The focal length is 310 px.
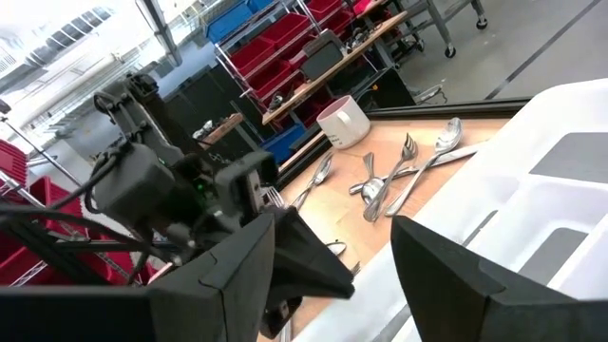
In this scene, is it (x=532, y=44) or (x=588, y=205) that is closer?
(x=588, y=205)

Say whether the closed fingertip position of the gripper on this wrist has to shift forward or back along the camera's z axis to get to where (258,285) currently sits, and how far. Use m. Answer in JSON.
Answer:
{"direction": "back", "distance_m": 0.028}

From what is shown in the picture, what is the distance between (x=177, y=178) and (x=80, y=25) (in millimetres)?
4604

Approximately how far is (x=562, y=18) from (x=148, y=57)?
4680 mm

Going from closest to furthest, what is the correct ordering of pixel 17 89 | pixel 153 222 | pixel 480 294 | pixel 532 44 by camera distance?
pixel 480 294 → pixel 153 222 → pixel 532 44 → pixel 17 89

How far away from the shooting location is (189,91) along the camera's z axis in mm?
4152

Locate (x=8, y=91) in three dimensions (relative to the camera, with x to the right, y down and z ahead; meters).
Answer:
(-3.542, -0.980, 3.646)

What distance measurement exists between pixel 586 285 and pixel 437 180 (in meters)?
0.22

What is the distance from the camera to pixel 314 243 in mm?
248

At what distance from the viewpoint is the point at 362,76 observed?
377.9 centimetres

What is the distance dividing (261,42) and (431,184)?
386.4 cm

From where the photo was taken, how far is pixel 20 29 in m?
3.33

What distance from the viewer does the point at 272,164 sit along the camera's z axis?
251mm

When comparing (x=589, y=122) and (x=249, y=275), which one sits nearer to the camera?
(x=249, y=275)

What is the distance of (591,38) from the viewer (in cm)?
215.1

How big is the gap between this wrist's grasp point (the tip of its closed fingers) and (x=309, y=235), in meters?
0.15

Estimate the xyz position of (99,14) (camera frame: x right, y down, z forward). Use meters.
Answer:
(-2.502, -1.937, 3.710)

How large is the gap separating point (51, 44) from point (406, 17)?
4149 mm

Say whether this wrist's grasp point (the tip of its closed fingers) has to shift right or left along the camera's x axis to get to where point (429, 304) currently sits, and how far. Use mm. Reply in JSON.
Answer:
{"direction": "right", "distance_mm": 22}

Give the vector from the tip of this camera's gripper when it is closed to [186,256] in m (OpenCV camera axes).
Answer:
(-0.109, 0.051, 0.148)

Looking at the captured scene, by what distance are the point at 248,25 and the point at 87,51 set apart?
2128mm

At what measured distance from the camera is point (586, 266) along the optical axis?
178 millimetres

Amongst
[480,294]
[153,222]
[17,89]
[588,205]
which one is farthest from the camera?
[17,89]

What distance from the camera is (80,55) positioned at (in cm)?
391.6

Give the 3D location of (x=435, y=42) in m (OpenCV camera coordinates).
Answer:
(1.980, -1.987, 4.622)

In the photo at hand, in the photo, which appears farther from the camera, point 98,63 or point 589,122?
point 98,63

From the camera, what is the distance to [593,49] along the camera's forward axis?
2.02 m
